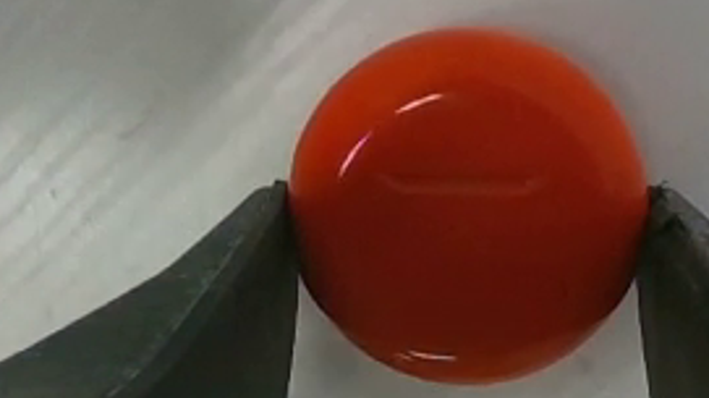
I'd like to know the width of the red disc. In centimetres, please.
4.6 cm

